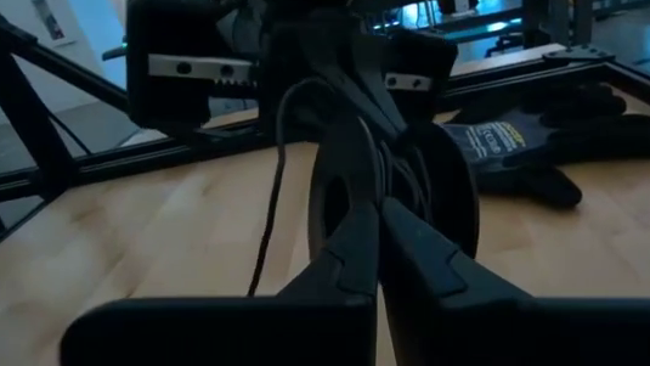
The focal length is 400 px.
If the glove @ [544, 147] and the disc @ [435, 191] were packed into a tray keeping their left-to-right order from the photo, which end would the disc @ [435, 191] go in, left or right?
left
Suppose both were swapped for identical balls at the same spots. Which ball would appear larger, the glove @ [544, 147] or the disc @ [435, 191]?
the disc
If a detector's box for the disc @ [435, 191] landed squarely on the glove @ [544, 147], is the box displaced to the right or left of where it belongs?
right
Suppose a lens blur is added that grows stronger with distance from the camera. Which of the glove @ [544, 147] or the disc @ [435, 191] would be more blurred?
the glove
